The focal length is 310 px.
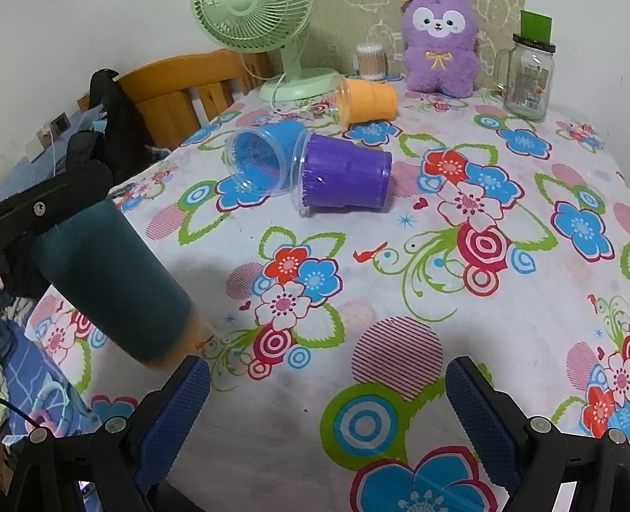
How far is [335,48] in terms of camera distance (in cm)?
56.6

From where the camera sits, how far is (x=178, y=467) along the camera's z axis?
0.508 ft

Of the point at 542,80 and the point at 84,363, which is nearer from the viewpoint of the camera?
the point at 84,363

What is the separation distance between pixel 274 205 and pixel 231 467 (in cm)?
24.3

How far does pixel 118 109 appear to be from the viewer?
0.760 metres

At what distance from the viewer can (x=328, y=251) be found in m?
0.257

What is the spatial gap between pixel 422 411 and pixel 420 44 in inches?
21.15

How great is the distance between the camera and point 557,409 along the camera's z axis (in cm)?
13.4

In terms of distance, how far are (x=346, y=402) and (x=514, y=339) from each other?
123mm

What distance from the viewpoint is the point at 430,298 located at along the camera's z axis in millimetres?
211

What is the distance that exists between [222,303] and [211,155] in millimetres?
276

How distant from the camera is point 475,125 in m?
0.375

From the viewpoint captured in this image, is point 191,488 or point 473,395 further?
point 191,488

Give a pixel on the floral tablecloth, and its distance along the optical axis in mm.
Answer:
(380, 282), 227 mm

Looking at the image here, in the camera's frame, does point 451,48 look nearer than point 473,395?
No

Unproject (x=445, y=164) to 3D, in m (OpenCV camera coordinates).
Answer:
(0.145, -0.104, 0.316)

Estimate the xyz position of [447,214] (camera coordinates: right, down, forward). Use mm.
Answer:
(120, -39, 263)

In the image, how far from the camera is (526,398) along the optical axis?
14.6 cm

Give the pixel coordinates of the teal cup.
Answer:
(117,282)
